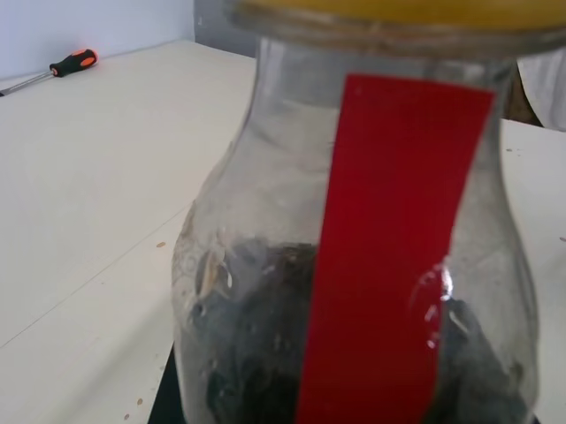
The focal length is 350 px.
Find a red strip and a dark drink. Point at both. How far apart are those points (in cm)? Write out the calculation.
Red strip: pixel (389, 247), depth ≈ 7.8 cm
Dark drink: pixel (264, 370), depth ≈ 8.6 cm
Offset across the image ≈ 4.2 cm
Depth offset = 8.6 − 7.8 = 0.8 cm
Total distance = √(offset across the image² + depth offset²) = √(4.2² + 0.8²) = 4.3 cm
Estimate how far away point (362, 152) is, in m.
0.077
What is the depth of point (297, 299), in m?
0.092
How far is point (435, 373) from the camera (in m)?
0.083
